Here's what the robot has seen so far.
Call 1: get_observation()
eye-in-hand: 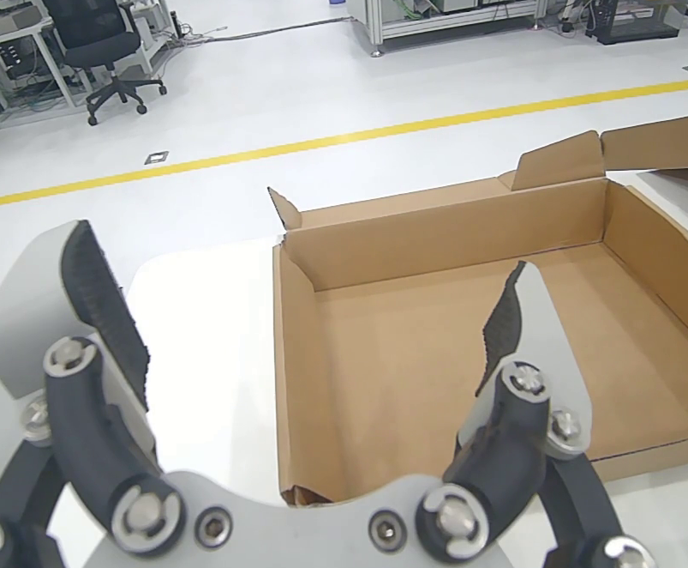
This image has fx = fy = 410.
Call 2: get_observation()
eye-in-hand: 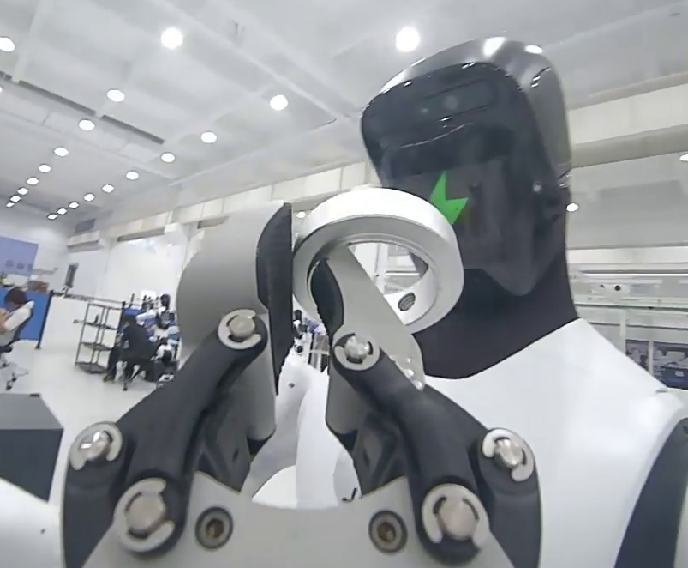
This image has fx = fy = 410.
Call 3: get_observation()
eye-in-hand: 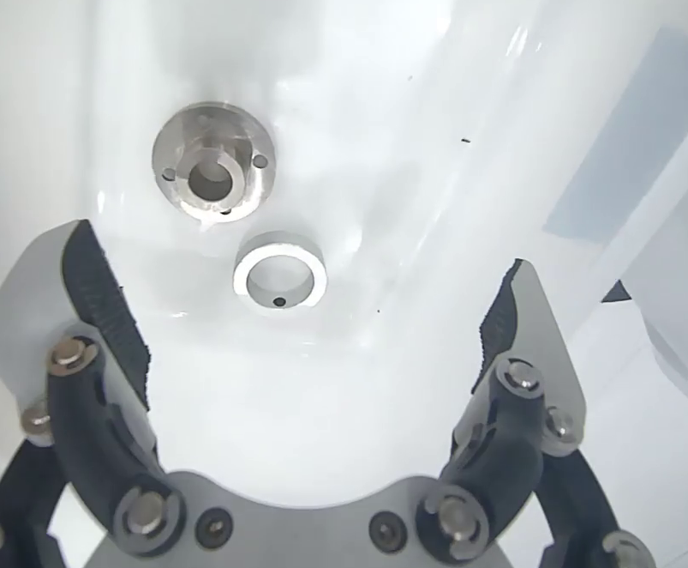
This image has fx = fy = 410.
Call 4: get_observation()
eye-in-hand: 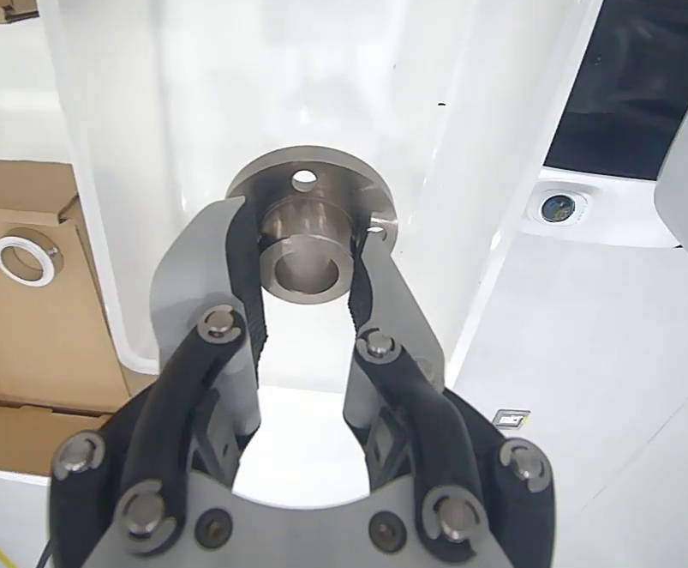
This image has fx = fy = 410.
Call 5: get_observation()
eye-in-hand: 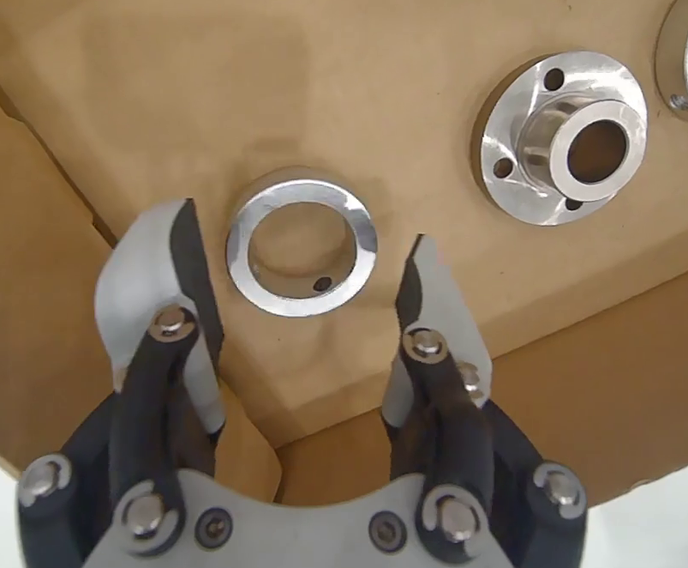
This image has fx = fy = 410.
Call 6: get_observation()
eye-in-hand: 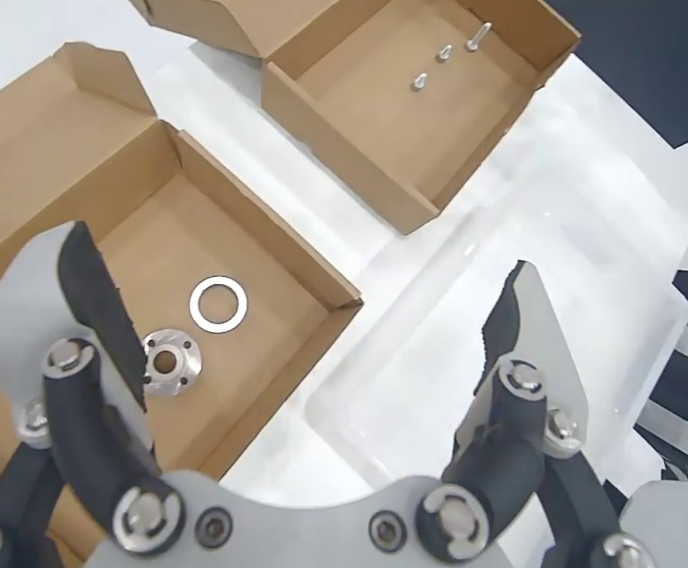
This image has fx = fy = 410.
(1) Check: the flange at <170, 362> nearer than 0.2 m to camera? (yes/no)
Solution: No.
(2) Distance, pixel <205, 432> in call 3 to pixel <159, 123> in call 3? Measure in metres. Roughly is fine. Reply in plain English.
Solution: About 0.2 m apart.
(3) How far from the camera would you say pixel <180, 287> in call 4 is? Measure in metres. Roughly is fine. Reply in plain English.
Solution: 0.1 m.
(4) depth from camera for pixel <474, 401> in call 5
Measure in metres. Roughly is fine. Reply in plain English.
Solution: 0.1 m.
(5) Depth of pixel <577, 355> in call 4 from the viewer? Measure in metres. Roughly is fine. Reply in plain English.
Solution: Its depth is about 1.4 m.
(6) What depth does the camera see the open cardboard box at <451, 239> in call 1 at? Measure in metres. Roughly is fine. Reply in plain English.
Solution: Roughly 0.4 m.
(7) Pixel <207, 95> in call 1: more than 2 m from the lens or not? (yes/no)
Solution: Yes.
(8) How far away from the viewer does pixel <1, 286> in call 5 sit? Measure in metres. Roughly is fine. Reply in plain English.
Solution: It's roughly 0.1 m from the lens.
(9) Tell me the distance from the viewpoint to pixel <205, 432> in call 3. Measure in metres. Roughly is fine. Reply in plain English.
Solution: It's about 0.3 m away.
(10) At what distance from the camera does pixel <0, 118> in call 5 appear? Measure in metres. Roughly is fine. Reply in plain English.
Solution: Roughly 0.1 m.
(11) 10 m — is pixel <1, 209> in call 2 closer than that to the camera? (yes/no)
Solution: Yes.
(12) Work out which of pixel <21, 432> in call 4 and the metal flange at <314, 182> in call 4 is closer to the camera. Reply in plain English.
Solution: the metal flange at <314, 182> in call 4
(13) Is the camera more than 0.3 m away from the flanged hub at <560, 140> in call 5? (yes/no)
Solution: No.
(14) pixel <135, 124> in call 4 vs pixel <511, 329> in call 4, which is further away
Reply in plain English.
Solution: Pixel <511, 329> in call 4, it's more distant.
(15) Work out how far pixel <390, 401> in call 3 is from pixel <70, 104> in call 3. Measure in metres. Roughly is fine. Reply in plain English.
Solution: Just about 0.3 m.
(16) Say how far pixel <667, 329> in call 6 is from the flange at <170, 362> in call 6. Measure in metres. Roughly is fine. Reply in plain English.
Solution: 0.5 m
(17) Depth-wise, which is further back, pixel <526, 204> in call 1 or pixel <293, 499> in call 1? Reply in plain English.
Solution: Pixel <526, 204> in call 1 is deeper.
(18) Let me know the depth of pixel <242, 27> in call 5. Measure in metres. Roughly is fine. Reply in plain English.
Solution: It's about 0.1 m away.
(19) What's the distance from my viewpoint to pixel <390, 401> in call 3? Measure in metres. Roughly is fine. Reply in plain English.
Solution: Approximately 0.3 m.
